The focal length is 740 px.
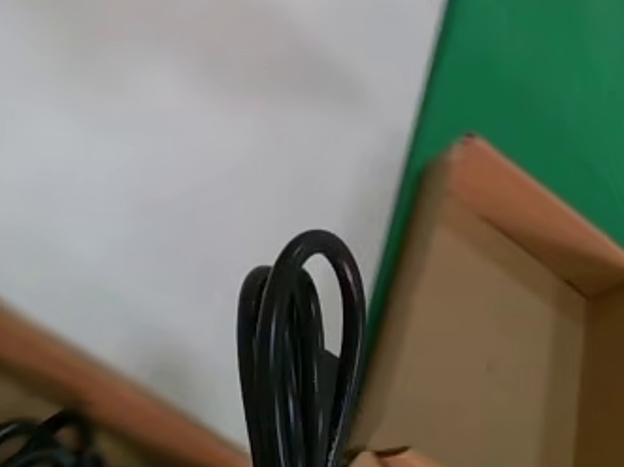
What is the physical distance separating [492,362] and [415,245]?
0.333ft

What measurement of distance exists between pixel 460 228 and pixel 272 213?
0.164 metres

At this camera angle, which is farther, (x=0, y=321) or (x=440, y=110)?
(x=440, y=110)

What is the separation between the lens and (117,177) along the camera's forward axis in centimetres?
38.9

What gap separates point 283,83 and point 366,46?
0.103 metres

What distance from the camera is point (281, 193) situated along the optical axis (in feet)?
1.486

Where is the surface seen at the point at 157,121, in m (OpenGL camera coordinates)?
(-0.089, 0.064, -0.421)

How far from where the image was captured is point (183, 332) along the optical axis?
1.221 ft

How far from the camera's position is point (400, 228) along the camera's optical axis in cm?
50.3

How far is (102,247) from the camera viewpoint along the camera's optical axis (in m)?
0.365

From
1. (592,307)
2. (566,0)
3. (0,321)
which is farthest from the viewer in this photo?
(566,0)

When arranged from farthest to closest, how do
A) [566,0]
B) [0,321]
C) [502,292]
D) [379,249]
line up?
[566,0] > [502,292] > [379,249] > [0,321]

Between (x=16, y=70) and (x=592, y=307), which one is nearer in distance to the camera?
(x=16, y=70)

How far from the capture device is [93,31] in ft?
1.383

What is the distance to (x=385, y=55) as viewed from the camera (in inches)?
22.82

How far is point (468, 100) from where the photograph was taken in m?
0.620

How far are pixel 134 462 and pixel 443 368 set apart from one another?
225mm

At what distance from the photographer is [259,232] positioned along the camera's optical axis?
1.409 feet

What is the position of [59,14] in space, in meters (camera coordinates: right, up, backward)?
(-0.145, 0.126, -0.413)

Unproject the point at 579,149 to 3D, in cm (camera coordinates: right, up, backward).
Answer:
(24.0, 7.5, -68.8)

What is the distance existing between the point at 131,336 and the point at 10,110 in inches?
5.20

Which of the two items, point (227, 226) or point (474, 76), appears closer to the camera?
point (227, 226)

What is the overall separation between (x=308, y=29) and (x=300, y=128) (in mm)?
94
